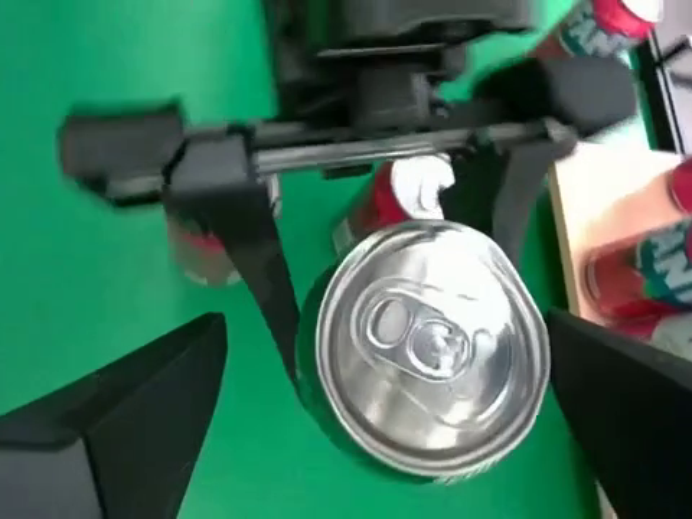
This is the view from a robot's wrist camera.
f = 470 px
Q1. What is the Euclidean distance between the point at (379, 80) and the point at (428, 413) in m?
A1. They're about 0.097 m apart.

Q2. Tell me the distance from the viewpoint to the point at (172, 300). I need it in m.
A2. Somewhere near 0.342 m.

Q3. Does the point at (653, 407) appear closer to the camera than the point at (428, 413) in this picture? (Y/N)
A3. Y

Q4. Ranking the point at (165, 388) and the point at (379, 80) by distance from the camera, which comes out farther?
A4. The point at (379, 80), by depth.

